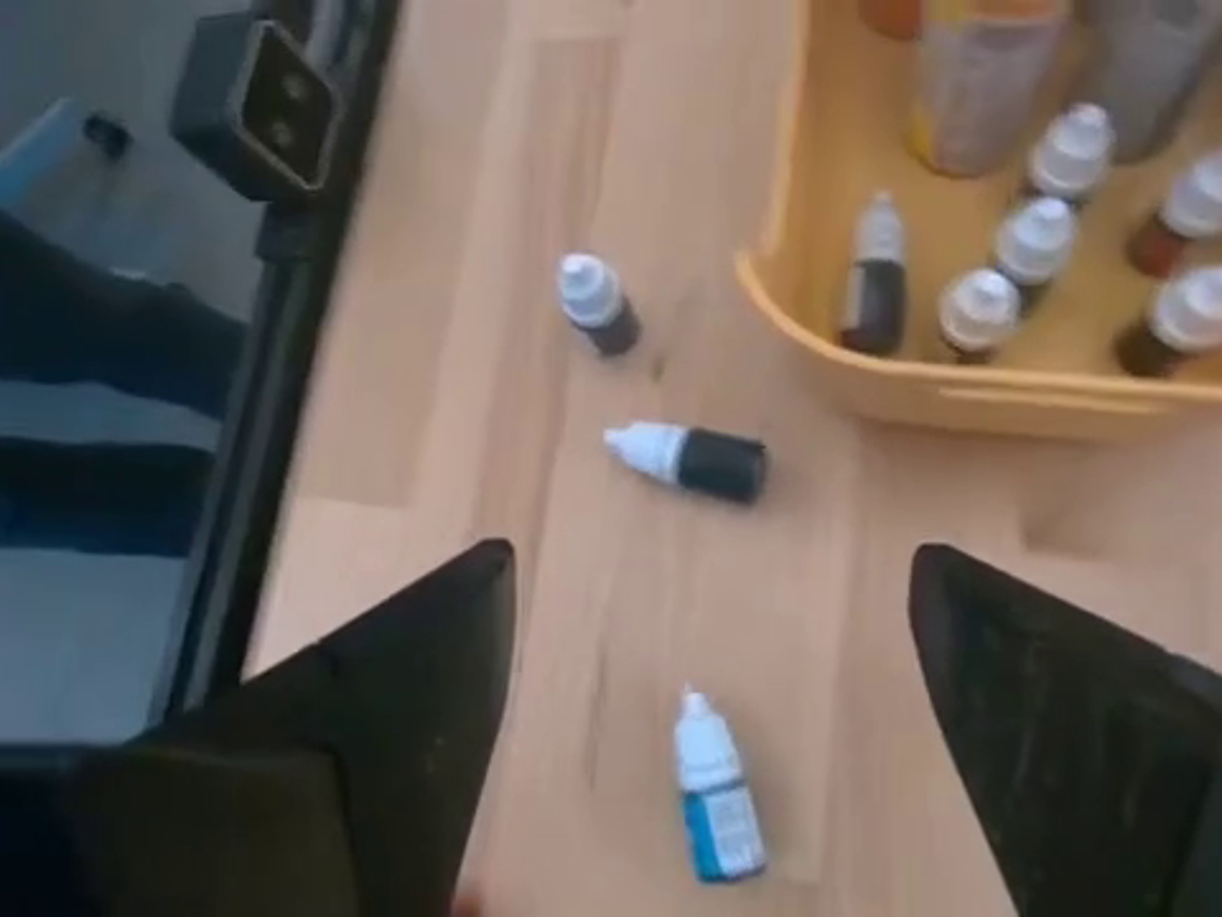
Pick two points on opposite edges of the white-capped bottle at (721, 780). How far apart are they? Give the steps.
Actual size: about 1.8 cm
Edge pixels: (680, 791), (744, 775)
Apparent size = sqrt((744 - 680)^2 + (791 - 775)^2) = 66 px
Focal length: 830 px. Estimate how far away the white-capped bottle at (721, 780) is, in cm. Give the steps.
Depth = focal length * actual size / apparent size = 830 * 1.8 / 66 = 22.6 cm
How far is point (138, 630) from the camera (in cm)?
118.0
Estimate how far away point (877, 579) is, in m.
0.24
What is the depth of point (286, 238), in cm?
30.0
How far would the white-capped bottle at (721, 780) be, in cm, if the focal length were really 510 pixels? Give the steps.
Depth = focal length * actual size / apparent size = 510 * 1.8 / 66 = 13.9 cm
